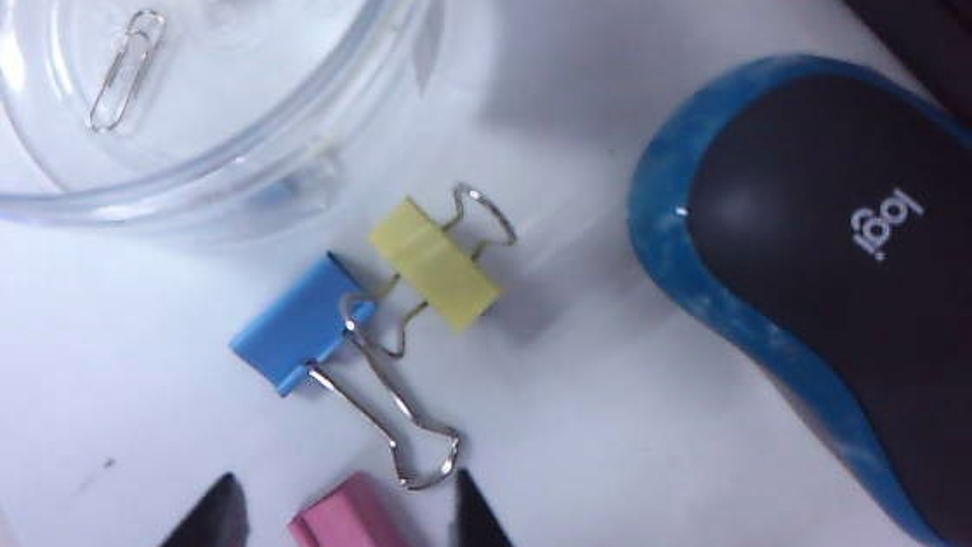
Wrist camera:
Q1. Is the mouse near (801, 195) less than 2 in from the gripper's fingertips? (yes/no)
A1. no

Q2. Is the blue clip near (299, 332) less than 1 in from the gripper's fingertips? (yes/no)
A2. no

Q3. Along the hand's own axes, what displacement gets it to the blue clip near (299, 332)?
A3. 0.7 in left; 0.9 in down; 2.0 in forward

